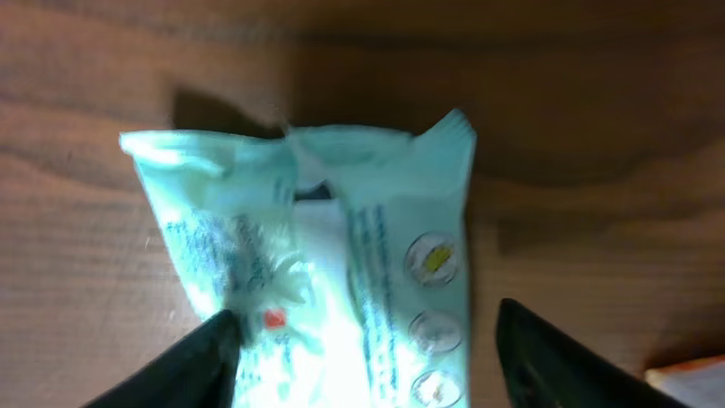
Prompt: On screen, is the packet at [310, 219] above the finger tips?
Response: yes

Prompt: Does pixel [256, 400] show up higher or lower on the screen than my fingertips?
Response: lower

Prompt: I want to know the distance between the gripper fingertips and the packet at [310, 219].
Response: 1.3in

